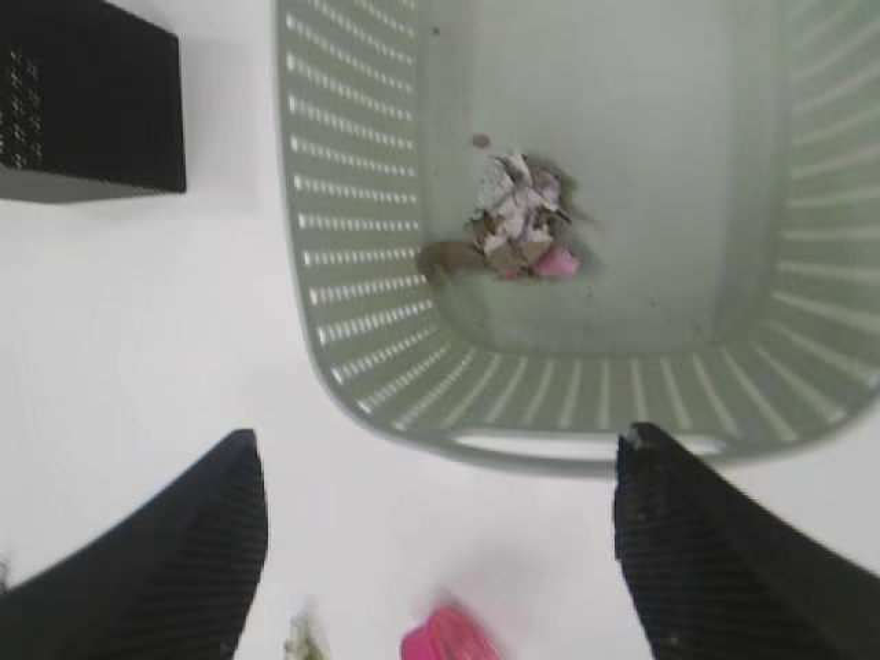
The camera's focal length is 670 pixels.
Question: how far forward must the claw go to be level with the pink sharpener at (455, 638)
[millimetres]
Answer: 82 millimetres

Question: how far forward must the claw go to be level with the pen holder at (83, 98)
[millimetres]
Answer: 153 millimetres

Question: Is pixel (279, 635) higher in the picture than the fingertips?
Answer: no

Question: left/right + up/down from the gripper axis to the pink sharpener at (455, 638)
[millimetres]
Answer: 8 millimetres to the right, 149 millimetres down

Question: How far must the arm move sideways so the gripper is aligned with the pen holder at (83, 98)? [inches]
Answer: 4.8 inches to the left

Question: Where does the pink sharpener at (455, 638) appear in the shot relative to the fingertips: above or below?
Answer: below

